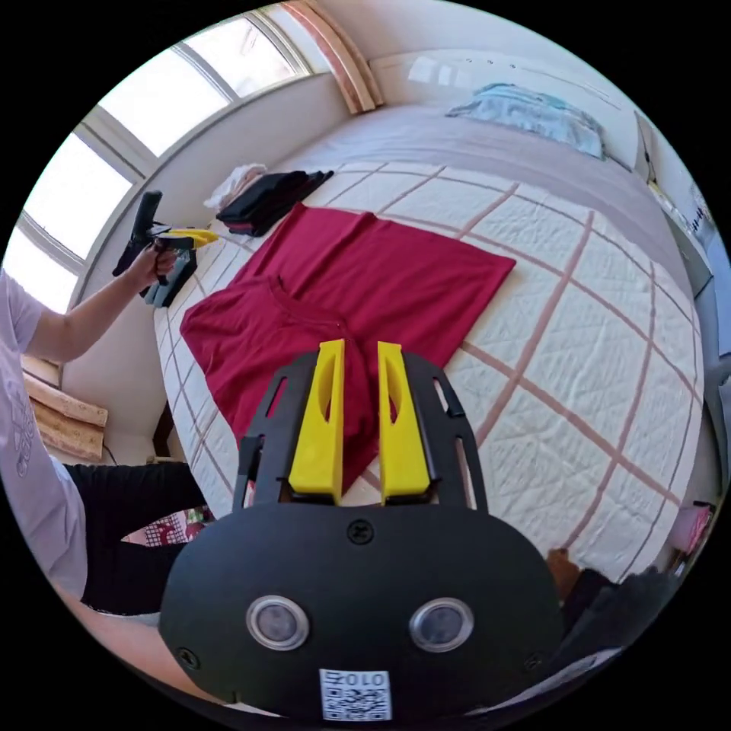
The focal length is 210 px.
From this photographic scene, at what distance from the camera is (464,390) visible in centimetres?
22.0

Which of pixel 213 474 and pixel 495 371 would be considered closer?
pixel 495 371

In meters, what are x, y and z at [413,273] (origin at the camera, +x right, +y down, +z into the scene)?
(0.066, -0.142, 0.281)

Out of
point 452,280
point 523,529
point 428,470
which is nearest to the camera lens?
point 428,470

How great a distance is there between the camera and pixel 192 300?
540 mm

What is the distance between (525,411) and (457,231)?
11.36 inches

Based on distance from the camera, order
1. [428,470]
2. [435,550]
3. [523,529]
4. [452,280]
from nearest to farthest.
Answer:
[435,550] → [428,470] → [523,529] → [452,280]

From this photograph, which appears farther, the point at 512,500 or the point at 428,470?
the point at 512,500

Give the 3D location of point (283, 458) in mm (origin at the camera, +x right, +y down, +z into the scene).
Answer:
(-28, 29, 65)

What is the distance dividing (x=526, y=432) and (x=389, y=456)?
0.202 meters

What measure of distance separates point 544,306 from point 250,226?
68.6cm

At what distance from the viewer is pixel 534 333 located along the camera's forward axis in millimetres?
208

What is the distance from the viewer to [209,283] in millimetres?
520

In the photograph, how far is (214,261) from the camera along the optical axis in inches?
22.51

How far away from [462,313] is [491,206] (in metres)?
0.261

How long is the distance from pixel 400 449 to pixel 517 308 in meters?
0.259

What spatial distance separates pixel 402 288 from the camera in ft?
0.919

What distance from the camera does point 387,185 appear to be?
0.384 meters

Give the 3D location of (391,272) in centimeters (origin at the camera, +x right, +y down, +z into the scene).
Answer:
(3.5, -14.8, 29.4)

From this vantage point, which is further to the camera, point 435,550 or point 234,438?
point 234,438

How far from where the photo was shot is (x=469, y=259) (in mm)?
260

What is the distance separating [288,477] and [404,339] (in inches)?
8.68

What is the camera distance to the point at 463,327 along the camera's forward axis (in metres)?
0.237
